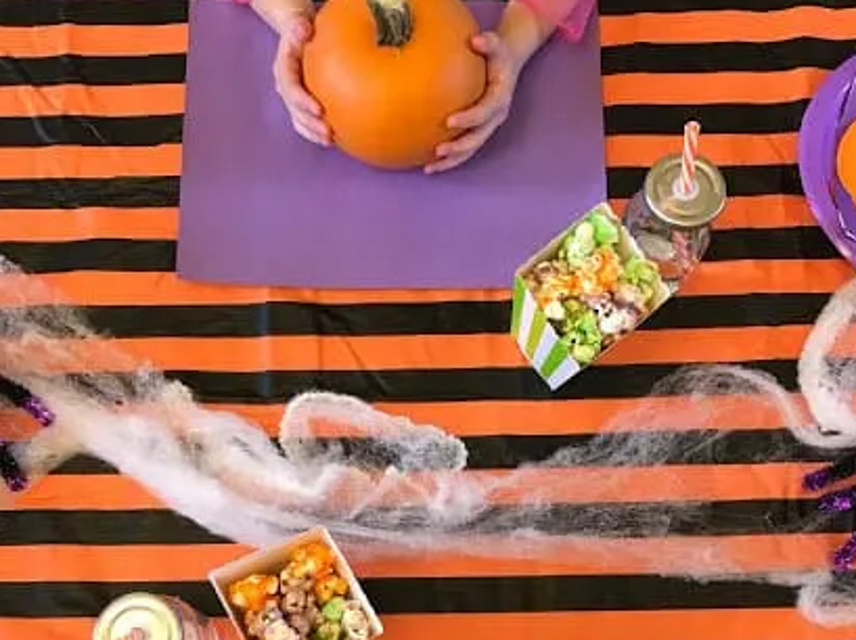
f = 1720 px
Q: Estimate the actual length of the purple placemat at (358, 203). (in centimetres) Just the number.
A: 42.3
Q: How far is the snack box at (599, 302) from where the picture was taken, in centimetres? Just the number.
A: 159.9
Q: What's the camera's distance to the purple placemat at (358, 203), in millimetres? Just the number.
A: 1737
